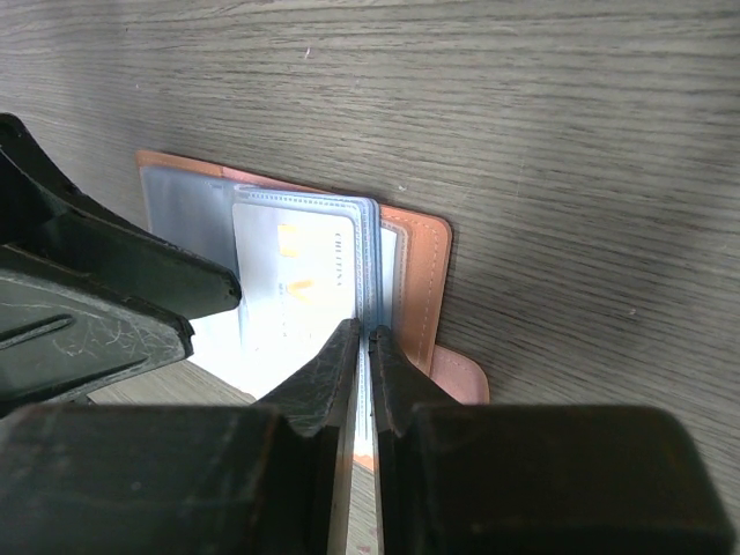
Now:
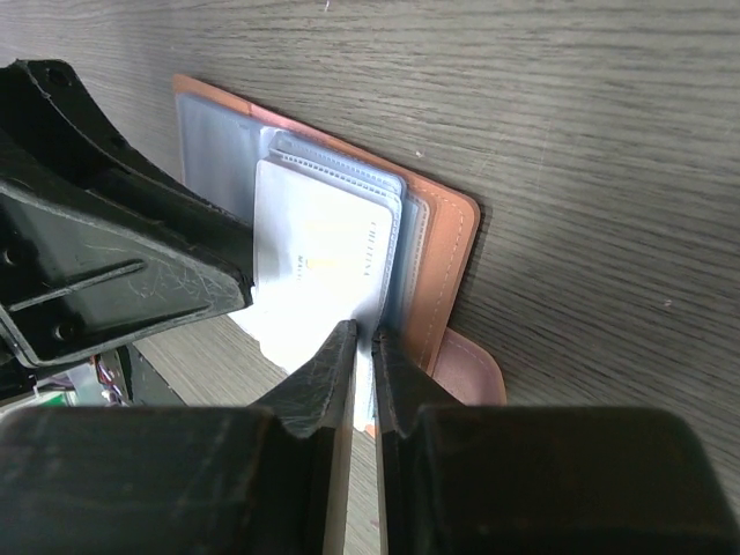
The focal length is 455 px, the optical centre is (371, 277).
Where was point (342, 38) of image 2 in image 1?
[323, 83]
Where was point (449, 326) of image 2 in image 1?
[437, 342]
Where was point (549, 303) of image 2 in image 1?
[529, 318]
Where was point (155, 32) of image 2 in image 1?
[117, 71]
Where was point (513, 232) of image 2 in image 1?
[493, 257]
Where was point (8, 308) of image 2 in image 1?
out of view
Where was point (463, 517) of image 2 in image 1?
on the gripper
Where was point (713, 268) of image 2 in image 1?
[668, 280]
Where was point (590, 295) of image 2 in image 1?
[565, 309]
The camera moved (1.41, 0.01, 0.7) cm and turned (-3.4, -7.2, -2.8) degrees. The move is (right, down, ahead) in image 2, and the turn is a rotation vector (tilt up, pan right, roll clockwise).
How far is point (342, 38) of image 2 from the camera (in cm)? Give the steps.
Match in image 1: (323, 83)
Lens distortion: small
Without the rotation = (323, 83) rotated by (3.4, 7.2, 2.8) degrees = (390, 50)
Parallax in x = 390 - 342 = 48 px
Pixels from centre = 390 - 371 = 19 px
Depth = (focal length × move right - pixels from centre × move ahead) / parallax = (455 × 1.41 - 19 × 0.7) / 48 = (641.55 - 13.3) / 48 = 628.25 / 48 = 13.1 cm
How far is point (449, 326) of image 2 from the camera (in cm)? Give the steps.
Match in image 1: (437, 342)
Lens distortion: small
Without the rotation = (437, 342) rotated by (3.4, 7.2, 2.8) degrees = (493, 321)
Parallax in x = 493 - 449 = 44 px
Pixels from centre = 493 - 371 = 122 px
Depth = (focal length × move right - pixels from centre × move ahead) / parallax = (455 × 1.41 - 122 × 0.7) / 44 = (641.55 - 85.4) / 44 = 556.15 / 44 = 12.6 cm
